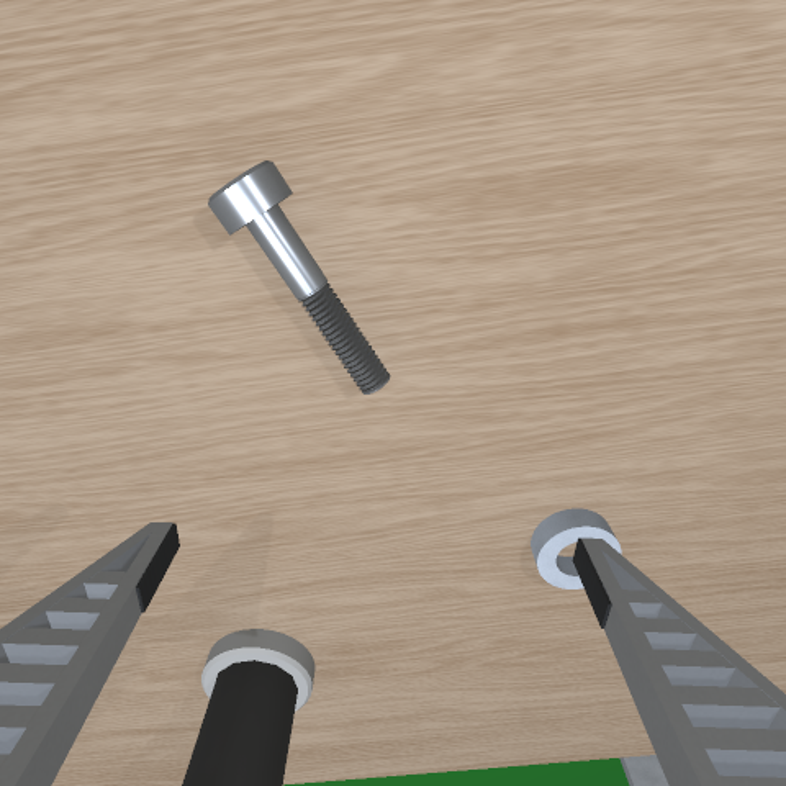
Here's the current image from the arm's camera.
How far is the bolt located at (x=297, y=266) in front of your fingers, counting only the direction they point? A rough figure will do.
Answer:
18 cm
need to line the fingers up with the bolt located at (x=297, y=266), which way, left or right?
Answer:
left
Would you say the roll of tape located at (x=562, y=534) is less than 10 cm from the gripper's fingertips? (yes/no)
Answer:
no
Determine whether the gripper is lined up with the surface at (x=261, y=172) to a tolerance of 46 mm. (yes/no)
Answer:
no
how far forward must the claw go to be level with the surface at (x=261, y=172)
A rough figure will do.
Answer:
17 cm
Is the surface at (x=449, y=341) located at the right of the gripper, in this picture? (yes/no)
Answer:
yes
